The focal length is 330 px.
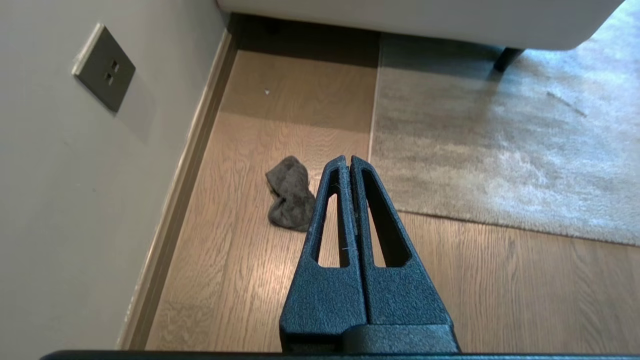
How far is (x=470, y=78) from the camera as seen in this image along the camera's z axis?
88.7 centimetres

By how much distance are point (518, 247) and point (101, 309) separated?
0.831m

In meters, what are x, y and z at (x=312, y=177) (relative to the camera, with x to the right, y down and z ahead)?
(-0.017, -0.021, 0.783)

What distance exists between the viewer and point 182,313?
67.8 cm

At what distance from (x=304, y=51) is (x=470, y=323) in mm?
794

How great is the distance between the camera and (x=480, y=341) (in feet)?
2.180

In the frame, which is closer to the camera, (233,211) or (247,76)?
(233,211)

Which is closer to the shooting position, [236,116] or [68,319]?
[68,319]

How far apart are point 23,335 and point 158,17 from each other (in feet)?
1.637

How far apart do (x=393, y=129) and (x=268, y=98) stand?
0.335m

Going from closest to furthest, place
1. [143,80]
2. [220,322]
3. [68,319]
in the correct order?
[68,319] < [143,80] < [220,322]

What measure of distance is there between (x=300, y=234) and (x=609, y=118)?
86.3cm

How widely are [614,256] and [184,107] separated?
3.300 ft

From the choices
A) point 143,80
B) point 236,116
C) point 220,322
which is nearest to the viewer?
point 143,80

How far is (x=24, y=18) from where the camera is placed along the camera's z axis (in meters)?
0.330

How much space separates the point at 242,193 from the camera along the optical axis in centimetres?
77.0

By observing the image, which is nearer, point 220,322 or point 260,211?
point 220,322

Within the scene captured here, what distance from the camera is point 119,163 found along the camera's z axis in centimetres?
51.1

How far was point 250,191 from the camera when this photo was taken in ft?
2.534

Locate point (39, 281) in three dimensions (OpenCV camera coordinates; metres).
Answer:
(-0.339, 0.115, 0.396)

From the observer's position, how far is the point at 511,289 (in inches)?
27.63

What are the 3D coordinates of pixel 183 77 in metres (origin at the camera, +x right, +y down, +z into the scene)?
(-0.280, -0.226, 0.673)

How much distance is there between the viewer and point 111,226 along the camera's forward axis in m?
0.517
